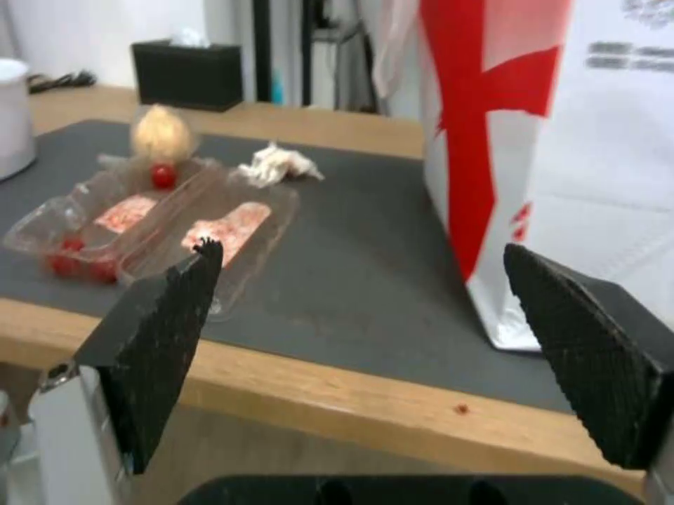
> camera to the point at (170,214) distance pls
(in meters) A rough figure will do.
roughly 0.38 m
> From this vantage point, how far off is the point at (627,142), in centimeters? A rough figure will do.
roughly 22 cm
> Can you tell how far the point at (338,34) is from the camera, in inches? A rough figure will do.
roughly 77 in
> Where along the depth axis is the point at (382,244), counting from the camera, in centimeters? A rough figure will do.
roughly 39 cm
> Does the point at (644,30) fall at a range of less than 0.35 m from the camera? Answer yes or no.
yes
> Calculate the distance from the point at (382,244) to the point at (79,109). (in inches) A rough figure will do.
roughly 28 in
